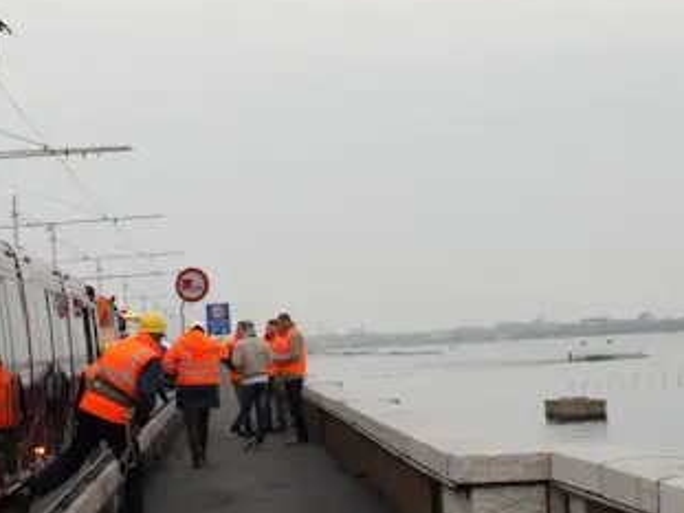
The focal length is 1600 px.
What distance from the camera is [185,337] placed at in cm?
2074

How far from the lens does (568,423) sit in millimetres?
34954

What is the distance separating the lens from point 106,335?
30871mm

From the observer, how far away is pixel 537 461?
1066 centimetres

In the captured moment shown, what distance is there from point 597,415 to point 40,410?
62.9 ft

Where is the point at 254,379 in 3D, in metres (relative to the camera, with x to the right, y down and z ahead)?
(-1.38, 1.93, 25.14)

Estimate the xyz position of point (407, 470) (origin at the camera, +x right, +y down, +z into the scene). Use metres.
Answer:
(0.57, 1.89, 14.32)

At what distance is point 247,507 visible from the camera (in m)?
16.5

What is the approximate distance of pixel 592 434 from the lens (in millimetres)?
33026

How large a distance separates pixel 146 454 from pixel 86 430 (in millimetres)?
6734

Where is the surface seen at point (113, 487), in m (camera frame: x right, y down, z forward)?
(-2.02, 2.06, 14.09)

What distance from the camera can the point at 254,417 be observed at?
27.0m

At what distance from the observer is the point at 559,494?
1065 cm

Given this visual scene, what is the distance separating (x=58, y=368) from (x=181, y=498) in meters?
4.66

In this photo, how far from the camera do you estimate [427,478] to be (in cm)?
1301

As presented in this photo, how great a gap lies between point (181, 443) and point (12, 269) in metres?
10.1
